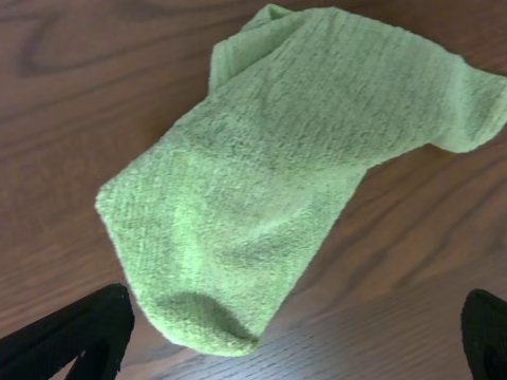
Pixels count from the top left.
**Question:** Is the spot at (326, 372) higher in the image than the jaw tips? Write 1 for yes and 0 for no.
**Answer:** 0.

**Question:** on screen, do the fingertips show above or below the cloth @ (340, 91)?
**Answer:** Below.

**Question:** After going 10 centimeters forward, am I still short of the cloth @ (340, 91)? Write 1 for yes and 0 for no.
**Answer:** 1

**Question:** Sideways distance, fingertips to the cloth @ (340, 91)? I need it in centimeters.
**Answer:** 2.6 centimeters to the right.

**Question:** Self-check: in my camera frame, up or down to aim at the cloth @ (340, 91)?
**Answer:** Up.

